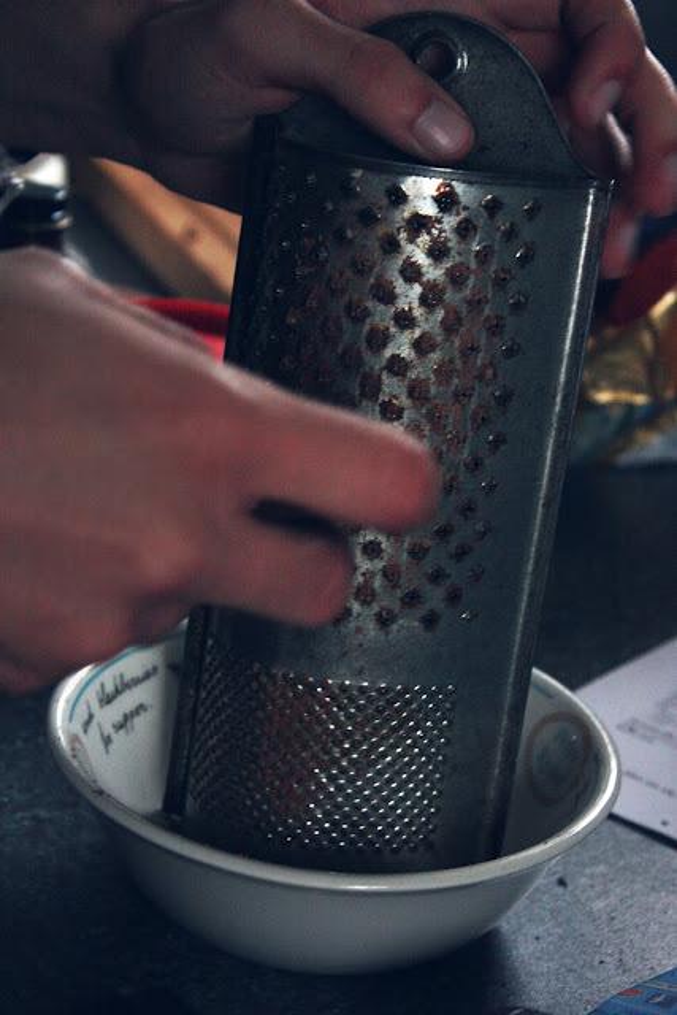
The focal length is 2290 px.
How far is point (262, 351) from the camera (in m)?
0.66
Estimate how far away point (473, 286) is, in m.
0.64
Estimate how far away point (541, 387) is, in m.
0.65
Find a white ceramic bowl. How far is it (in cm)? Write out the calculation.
Location: (316, 901)
Opposite edges: (68, 777), (568, 849)
Span in the image = √((568 - 68)² + (849 - 777)²) = 505 px
Actual span ≈ 14.6 cm
Depth = focal length × actual span / span in the image = 2290 × 14.6 / 505 = 66.2 cm
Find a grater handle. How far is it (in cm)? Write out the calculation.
Location: (470, 83)
Opposite edges: (283, 114), (555, 118)
Span in the image = √((555 - 283)² + (118 - 114)²) = 272 px
Actual span ≈ 7.6 cm
Depth = focal length × actual span / span in the image = 2290 × 7.6 / 272 = 64.0 cm
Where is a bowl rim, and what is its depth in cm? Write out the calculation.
Location: (338, 877)
Opposite edges: (67, 777), (590, 830)
Span in the image = √((590 - 67)² + (830 - 777)²) = 526 px
Actual span ≈ 14.8 cm
Depth = focal length × actual span / span in the image = 2290 × 14.8 / 526 = 64.4 cm
